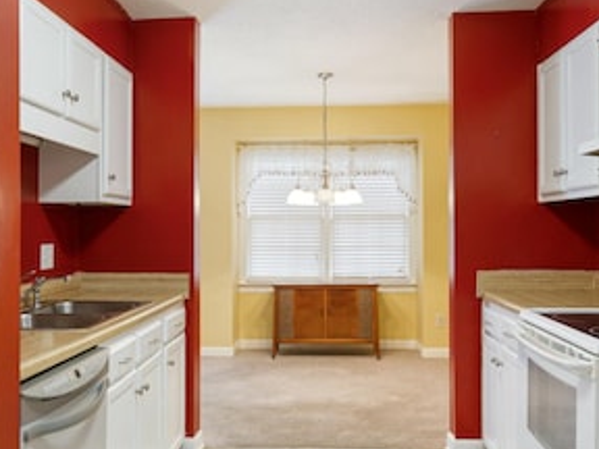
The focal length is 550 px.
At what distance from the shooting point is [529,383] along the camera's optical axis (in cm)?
225

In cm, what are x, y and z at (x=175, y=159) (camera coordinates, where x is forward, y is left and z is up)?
(319, 71, 38)

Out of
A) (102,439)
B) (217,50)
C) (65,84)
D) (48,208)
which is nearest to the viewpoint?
(102,439)

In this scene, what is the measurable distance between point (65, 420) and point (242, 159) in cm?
443

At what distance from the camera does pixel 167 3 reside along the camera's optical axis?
3028 mm

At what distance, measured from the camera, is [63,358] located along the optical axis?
5.29 feet

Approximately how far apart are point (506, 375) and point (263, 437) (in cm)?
158

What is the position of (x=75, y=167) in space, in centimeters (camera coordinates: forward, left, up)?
(270, 109, 28)

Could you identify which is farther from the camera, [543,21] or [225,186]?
[225,186]

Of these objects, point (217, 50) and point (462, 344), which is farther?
point (217, 50)

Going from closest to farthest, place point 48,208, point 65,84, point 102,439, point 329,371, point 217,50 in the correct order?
point 102,439 → point 65,84 → point 48,208 → point 217,50 → point 329,371

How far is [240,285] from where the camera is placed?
5789 millimetres

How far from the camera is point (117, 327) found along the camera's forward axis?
2053mm

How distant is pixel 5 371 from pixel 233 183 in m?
4.59

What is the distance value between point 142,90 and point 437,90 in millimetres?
2872

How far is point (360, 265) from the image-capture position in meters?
5.78

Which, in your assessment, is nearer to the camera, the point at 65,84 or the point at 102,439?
the point at 102,439

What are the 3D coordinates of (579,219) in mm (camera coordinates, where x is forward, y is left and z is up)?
(3142, -1595, 28)

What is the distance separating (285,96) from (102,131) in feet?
9.17

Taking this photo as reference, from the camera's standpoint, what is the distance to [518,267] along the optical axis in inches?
123

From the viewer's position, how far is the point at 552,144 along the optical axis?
294 centimetres

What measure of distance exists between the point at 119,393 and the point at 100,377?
0.32 m

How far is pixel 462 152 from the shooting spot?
3.15 meters
